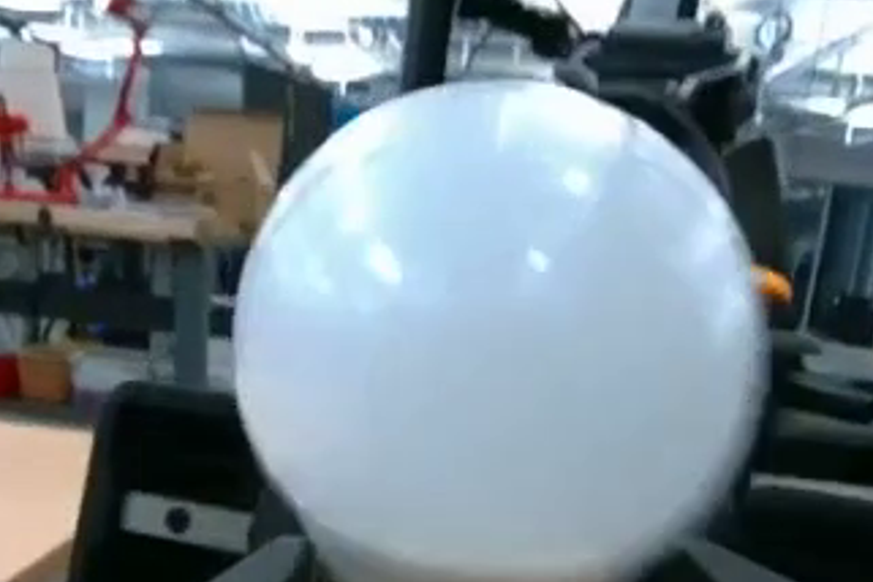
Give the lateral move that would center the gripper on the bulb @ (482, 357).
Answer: 0.3 cm to the left.
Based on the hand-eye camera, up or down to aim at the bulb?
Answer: Up.
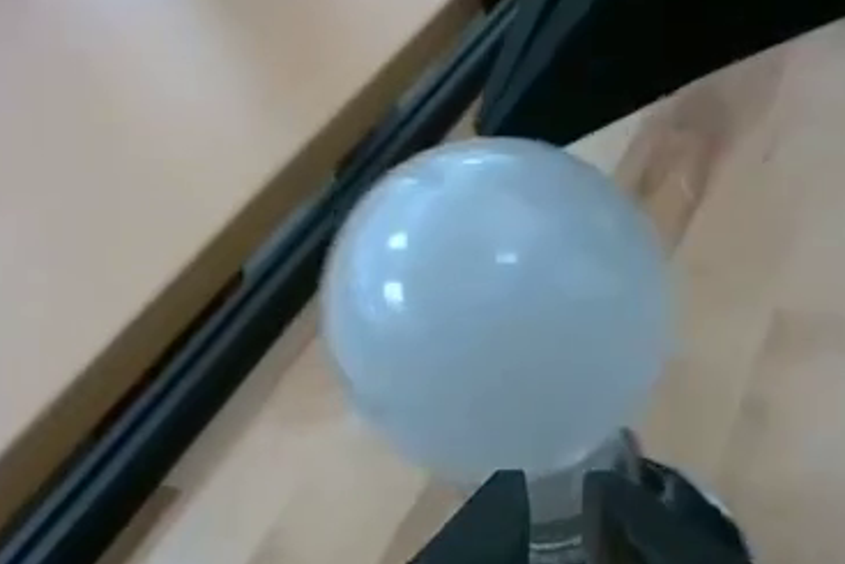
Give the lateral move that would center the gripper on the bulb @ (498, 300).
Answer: 0.9 cm to the left.
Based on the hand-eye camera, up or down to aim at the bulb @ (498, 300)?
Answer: Up.
